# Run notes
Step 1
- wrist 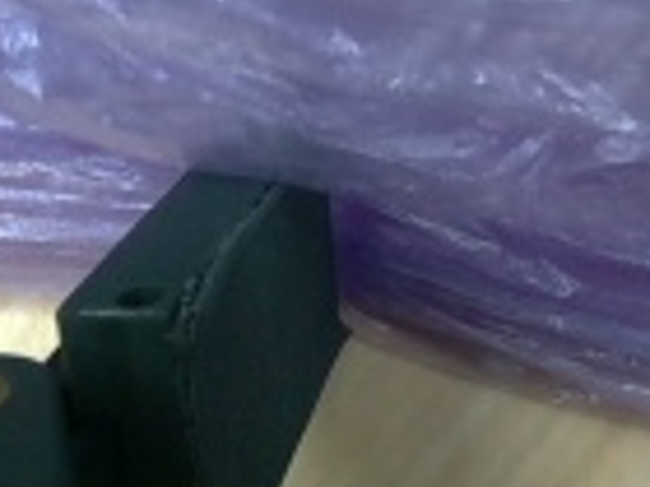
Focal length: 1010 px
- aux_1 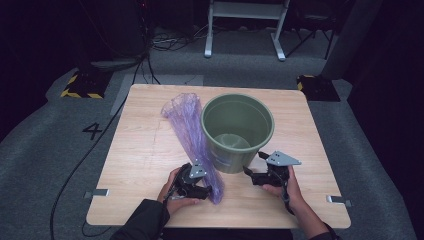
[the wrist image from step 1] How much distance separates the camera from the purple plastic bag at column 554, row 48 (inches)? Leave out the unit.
3.8
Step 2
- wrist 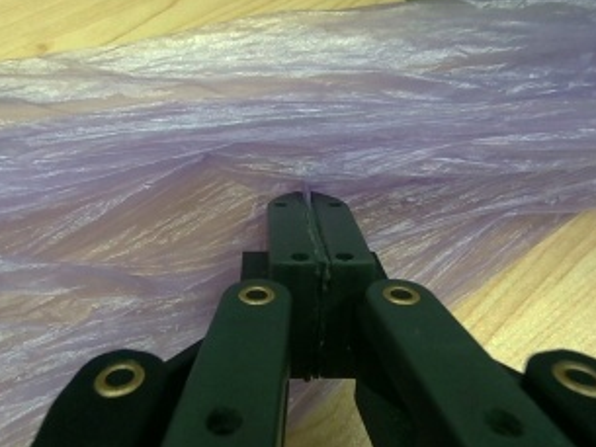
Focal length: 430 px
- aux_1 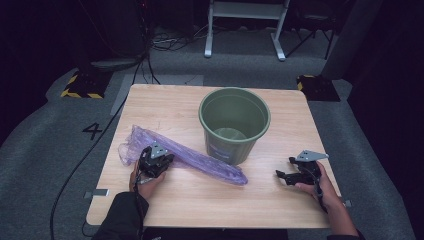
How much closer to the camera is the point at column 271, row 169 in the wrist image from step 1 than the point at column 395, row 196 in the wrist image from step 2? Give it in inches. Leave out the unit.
0.9
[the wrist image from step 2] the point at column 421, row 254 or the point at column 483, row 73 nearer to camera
point at column 421, row 254
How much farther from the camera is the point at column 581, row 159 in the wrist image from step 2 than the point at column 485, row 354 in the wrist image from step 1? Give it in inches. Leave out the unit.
1.2
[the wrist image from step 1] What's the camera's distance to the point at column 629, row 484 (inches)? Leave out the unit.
3.8
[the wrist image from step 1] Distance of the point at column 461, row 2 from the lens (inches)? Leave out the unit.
3.9
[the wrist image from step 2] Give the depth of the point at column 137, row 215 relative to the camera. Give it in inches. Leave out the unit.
4.4
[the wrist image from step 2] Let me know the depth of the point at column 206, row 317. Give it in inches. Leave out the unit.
3.8
